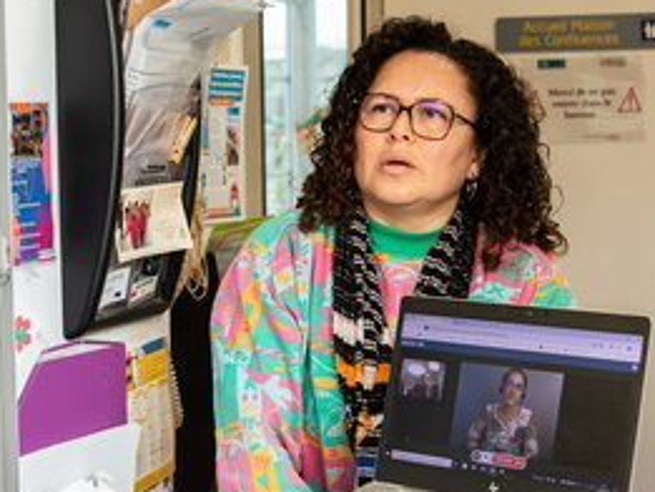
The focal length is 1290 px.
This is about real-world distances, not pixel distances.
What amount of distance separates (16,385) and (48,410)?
0.16 metres

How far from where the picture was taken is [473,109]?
1.83m

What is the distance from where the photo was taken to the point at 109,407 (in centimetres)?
182

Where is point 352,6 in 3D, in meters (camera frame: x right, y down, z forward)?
(0.07, -0.74, 3.98)

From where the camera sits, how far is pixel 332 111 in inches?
75.1

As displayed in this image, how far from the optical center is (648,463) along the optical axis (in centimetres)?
376

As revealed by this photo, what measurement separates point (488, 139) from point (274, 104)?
3189 mm

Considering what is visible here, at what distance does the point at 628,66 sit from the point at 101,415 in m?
2.40

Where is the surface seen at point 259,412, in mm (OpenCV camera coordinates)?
(-92, 217, 1716)

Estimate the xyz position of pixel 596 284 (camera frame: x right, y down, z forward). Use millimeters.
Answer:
(755, 105, 3830)

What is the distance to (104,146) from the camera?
5.62ft

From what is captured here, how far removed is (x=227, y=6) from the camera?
1847 millimetres

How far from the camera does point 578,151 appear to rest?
150 inches

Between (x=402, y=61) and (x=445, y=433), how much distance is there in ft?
1.93

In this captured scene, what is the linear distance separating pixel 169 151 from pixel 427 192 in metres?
0.40

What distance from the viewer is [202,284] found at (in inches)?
90.3

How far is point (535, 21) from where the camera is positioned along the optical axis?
3.80 metres
